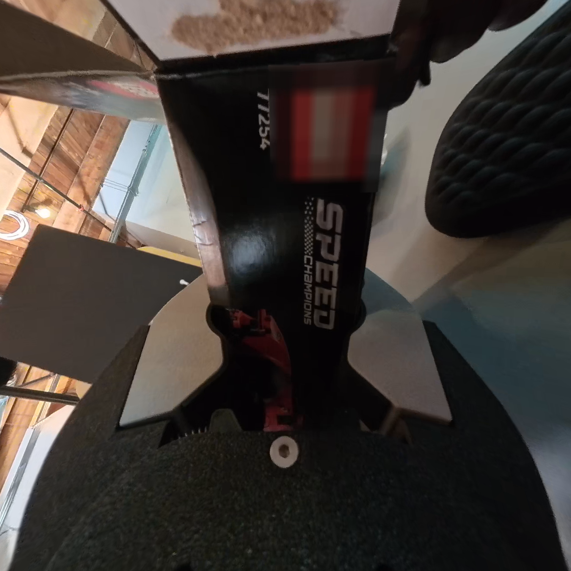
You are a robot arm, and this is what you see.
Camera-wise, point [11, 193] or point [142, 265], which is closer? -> point [142, 265]
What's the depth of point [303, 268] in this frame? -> 75 millimetres
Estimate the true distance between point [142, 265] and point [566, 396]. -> 610 millimetres
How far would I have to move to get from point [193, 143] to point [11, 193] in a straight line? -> 3703 millimetres
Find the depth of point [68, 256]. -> 527 millimetres
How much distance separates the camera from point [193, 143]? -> 60 millimetres
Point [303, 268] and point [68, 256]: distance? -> 664 millimetres
